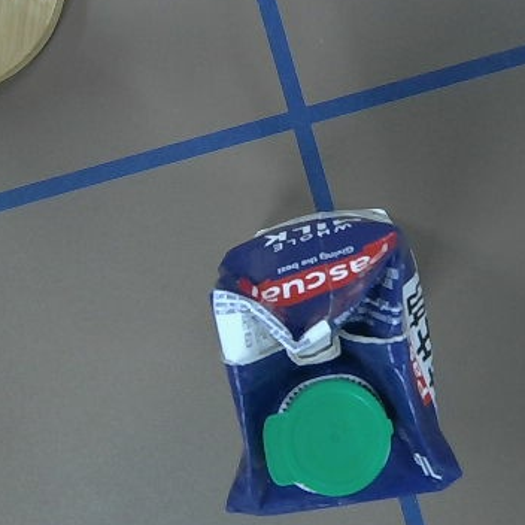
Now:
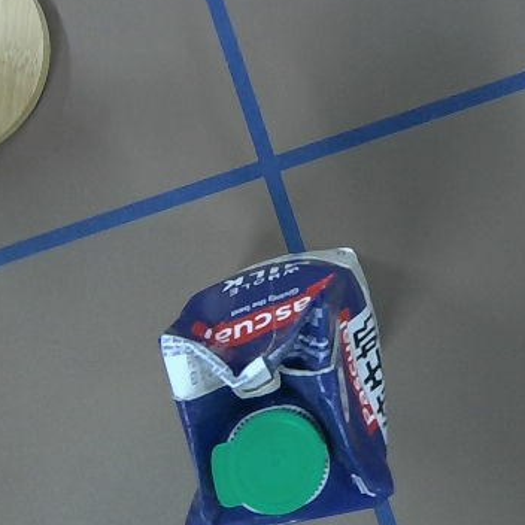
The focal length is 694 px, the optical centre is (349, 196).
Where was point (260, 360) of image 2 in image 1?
[324, 323]
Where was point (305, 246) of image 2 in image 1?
[334, 205]
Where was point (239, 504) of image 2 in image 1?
[292, 483]
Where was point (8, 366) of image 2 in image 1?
[11, 318]
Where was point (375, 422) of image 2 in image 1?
[428, 396]
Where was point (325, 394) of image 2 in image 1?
[395, 365]
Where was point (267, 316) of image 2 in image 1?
[320, 276]
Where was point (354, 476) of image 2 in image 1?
[417, 456]
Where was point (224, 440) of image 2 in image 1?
[276, 411]
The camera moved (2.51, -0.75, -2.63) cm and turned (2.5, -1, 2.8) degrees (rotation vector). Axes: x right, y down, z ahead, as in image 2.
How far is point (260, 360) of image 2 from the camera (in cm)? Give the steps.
Match in image 1: (324, 323)
Lens distortion: small
With the camera's turn undone = (324, 323) rotated by (-2.5, 1, -2.8) degrees = (343, 355)
Disparity in x = 343 - 260 = 83 px
Pixels from centre = 343 - 349 = -6 px
Depth = (focal length · move right - pixels from centre · move ahead) / disparity = (694 · 2.51 - (-6) · (-2.63)) / 83 = (1741.94 - 15.78) / 83 = 1726.16 / 83 = 20.8 cm
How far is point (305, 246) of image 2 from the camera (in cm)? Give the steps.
Match in image 1: (334, 205)
Lens distortion: small
With the camera's turn undone = (334, 205) rotated by (-2.5, 1, -2.8) degrees = (347, 236)
Disparity in x = 347 - 305 = 42 px
Pixels from centre = 347 - 349 = -2 px
Depth = (focal length · move right - pixels from centre · move ahead) / disparity = (694 · 2.51 - (-2) · (-2.63)) / 42 = (1741.94 - 5.26) / 42 = 1736.68 / 42 = 41.3 cm
